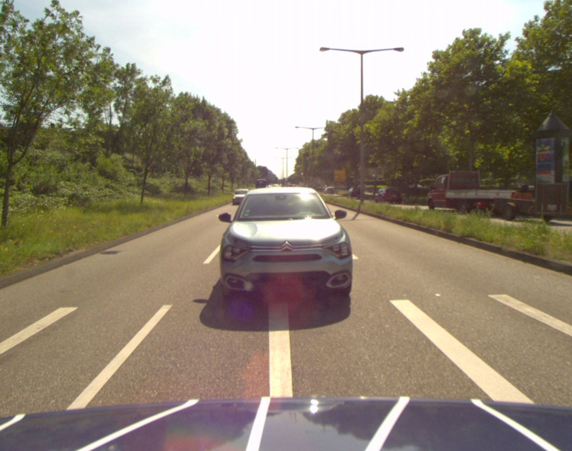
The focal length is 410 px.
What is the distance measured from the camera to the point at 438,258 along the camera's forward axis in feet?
30.4

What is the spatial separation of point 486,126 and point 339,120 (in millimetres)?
46165

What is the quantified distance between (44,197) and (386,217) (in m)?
15.7

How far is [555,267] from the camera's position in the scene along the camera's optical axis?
23.6 ft

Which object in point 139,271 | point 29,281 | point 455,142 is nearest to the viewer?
point 29,281

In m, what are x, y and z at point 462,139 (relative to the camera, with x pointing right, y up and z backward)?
(14.16, 6.96, -33.28)

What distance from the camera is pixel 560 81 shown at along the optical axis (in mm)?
28200

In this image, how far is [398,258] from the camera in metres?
9.23

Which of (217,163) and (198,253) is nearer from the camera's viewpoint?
(198,253)

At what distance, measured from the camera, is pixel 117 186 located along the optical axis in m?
28.0

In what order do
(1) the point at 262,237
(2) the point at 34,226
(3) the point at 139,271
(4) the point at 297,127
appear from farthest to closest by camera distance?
(4) the point at 297,127 > (2) the point at 34,226 > (3) the point at 139,271 > (1) the point at 262,237

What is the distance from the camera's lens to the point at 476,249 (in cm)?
955

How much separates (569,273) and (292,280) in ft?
15.8

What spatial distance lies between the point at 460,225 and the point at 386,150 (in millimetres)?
37967

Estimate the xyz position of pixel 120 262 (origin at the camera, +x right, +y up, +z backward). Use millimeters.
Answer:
(-3942, -862, -9649)

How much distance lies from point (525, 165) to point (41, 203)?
118 ft

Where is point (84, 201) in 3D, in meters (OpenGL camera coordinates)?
(-10.58, 1.26, -20.90)

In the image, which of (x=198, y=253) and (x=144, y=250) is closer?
(x=198, y=253)

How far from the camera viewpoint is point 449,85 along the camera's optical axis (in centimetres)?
2925

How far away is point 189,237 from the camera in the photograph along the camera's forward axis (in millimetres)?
13944

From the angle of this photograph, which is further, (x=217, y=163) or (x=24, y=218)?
(x=217, y=163)

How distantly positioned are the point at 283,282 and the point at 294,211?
249 centimetres

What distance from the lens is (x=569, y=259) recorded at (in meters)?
7.31
